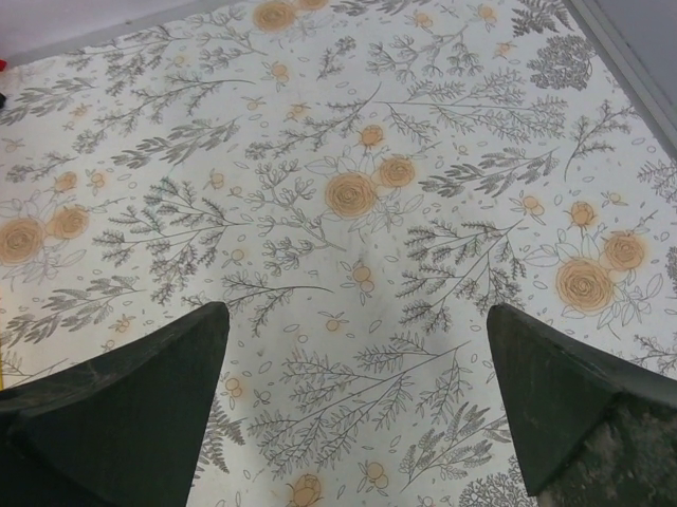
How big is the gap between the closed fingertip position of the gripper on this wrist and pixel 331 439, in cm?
17.6

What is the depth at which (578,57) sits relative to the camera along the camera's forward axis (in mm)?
384

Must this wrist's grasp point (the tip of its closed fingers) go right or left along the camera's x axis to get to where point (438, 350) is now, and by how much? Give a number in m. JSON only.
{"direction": "right", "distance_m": 0.062}

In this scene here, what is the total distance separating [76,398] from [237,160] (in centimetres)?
31.9

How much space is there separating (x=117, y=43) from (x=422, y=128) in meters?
0.295

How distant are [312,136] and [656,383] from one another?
0.330 m

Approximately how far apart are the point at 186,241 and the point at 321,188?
11.0 cm

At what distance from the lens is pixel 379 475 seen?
28.3 centimetres

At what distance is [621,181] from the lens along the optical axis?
1.113ft

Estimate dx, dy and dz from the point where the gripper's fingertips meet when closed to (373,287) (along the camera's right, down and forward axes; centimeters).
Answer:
(1.9, 0.5, 17.8)

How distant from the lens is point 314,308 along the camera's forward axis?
325 millimetres

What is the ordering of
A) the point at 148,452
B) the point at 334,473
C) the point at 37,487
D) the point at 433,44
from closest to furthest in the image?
the point at 37,487 < the point at 148,452 < the point at 334,473 < the point at 433,44

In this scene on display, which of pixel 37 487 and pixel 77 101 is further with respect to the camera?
pixel 77 101

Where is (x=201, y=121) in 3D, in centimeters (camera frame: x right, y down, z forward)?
(-11.5, -11.1, 39.2)

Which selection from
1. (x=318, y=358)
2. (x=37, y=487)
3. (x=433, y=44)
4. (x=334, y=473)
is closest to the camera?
(x=37, y=487)

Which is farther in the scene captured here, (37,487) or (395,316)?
(395,316)

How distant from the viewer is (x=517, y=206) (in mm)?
340

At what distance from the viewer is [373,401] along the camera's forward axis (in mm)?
299

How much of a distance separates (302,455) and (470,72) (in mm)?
330

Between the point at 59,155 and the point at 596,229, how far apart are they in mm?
433

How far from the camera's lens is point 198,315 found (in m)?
0.131

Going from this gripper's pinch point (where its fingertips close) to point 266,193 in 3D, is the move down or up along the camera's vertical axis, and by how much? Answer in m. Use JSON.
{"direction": "up", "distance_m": 0.067}

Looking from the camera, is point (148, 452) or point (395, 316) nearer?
point (148, 452)

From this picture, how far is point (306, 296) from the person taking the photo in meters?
0.329

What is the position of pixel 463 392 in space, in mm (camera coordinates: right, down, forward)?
(83, 92, 296)

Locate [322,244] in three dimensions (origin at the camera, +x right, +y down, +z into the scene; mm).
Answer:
(-12, -7, 342)

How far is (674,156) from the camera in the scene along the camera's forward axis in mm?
345
